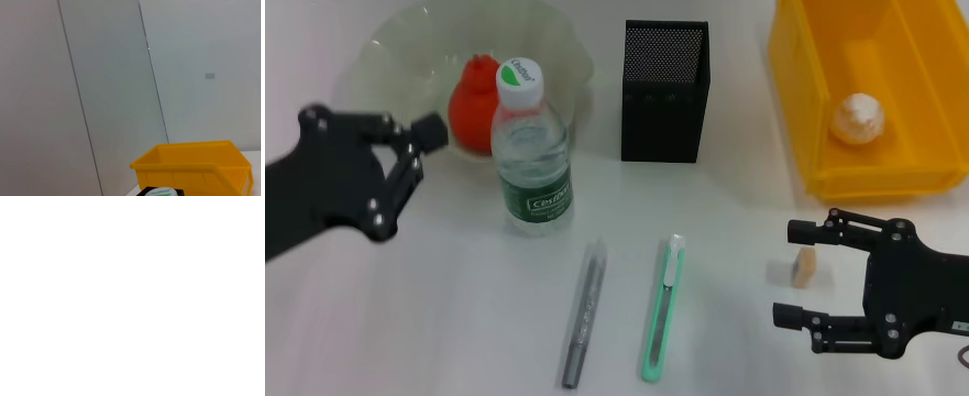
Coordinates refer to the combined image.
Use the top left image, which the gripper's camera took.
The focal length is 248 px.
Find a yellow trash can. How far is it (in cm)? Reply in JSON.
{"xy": [191, 167], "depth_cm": 46.2}
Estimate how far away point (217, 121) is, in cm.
84.7
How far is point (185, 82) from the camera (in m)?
0.877
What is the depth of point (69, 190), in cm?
54.1
